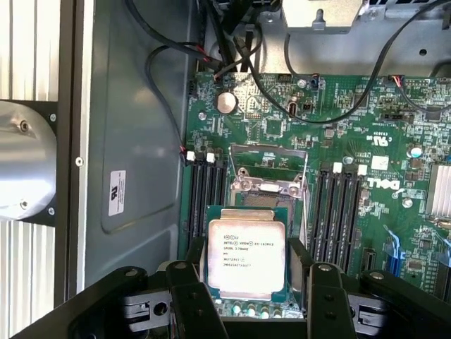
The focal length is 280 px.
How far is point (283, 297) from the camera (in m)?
0.136
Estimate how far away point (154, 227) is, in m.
0.253
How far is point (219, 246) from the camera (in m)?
0.140
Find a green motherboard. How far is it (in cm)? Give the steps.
Pixel: (392, 143)
Endpoints: (184, 170), (430, 186)
Span in the image = √((430 - 184)² + (186 - 170)²) = 247 px
True span ≈ 22.9 cm
Distance from the camera = focal length · true span / span in the image = 280 · 22.9 / 247 = 26.0 cm
